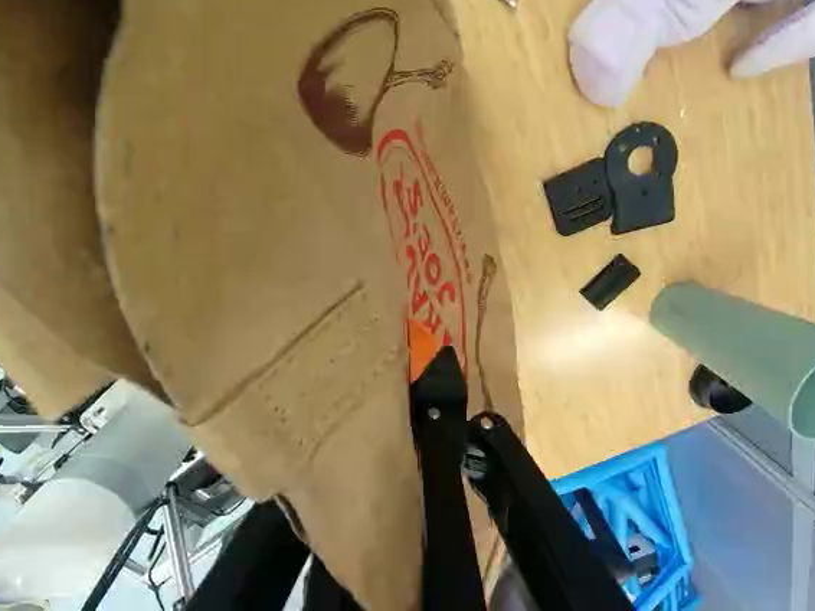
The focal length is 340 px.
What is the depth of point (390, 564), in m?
0.080
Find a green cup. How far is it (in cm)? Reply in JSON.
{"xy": [786, 362], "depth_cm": 25.9}
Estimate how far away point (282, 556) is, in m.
0.090
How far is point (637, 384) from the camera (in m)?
0.428
